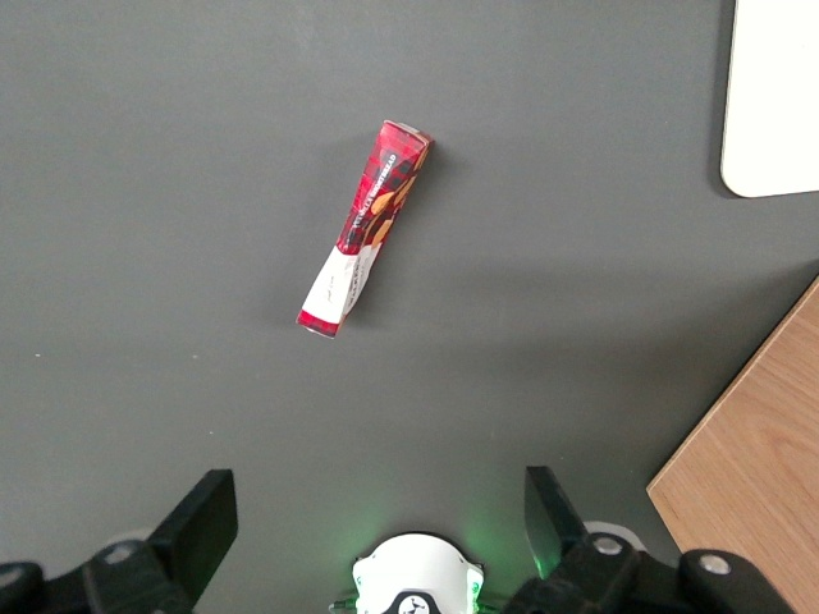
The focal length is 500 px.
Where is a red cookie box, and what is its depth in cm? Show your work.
Pixel: (364, 232)
Edge pixels: (316, 332), (410, 126)
Apparent size = √((410 - 316)² + (332 - 126)²) = 226 px
Physical size ≈ 21.1 cm
Distance = focal length × physical size / apparent size = 500 × 21.1 / 226 = 46.7 cm
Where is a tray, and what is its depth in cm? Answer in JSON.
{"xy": [772, 101], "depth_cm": 48.2}
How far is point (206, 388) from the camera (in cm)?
64.0
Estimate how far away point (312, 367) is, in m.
0.619
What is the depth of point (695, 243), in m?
0.537
